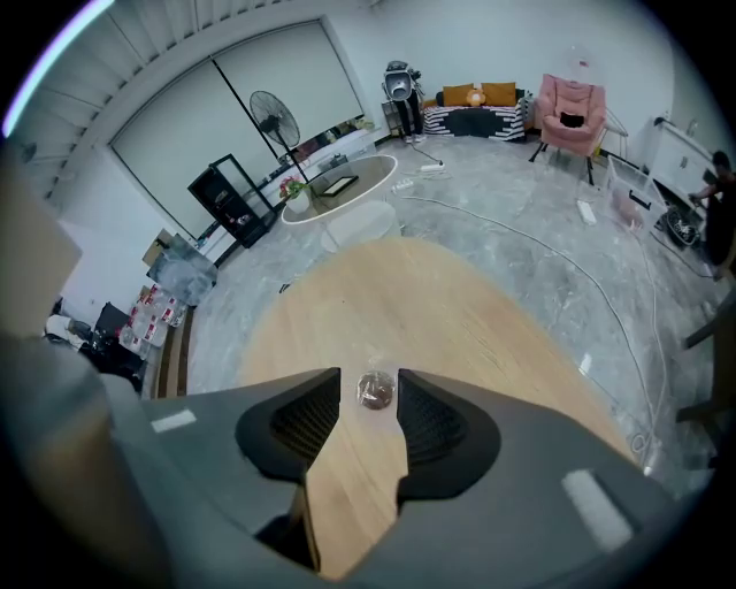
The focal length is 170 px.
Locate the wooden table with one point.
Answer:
(449, 310)

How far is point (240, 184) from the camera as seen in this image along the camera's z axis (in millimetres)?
1771

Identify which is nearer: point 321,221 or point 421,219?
point 321,221

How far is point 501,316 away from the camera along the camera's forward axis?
0.21 meters

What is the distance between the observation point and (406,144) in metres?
2.23

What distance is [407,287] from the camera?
0.29 metres

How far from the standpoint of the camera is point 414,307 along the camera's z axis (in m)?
0.27

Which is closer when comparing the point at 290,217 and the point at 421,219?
the point at 290,217

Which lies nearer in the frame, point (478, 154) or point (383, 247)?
point (383, 247)

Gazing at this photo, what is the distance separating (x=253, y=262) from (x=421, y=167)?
2.06 meters

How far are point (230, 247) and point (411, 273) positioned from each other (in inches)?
120.63

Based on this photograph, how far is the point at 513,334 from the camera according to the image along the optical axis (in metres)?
0.19

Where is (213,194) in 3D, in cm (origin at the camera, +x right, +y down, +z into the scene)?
(-185.6, -115.3, 155.8)

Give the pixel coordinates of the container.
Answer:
(375, 391)

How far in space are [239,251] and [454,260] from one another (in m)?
2.84

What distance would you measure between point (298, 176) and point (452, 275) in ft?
9.74

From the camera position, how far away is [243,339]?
110.8cm

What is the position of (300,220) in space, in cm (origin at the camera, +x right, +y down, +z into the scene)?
(-27.3, -29.1, 67.9)

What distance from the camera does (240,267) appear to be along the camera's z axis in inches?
72.87
